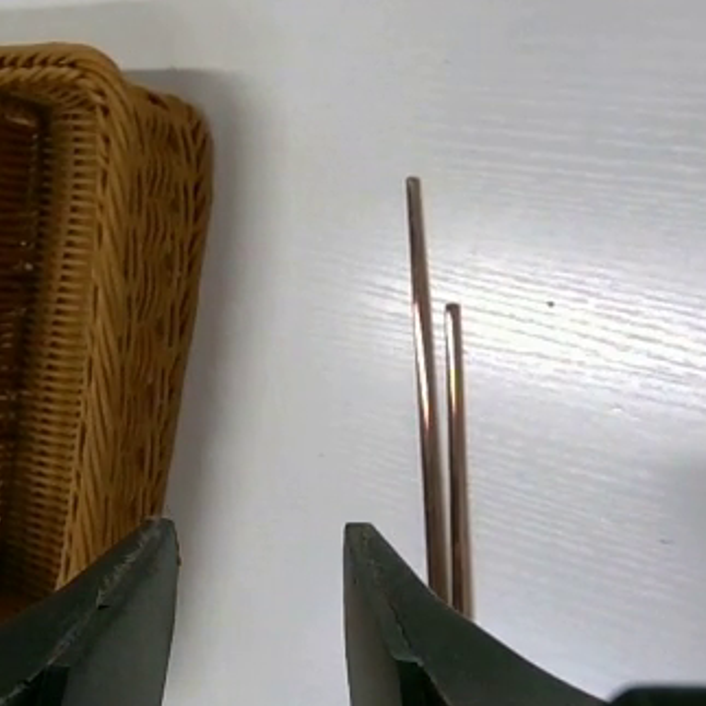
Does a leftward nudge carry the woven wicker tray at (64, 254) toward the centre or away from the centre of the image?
Away from the centre
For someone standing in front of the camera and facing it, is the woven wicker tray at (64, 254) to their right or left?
Right
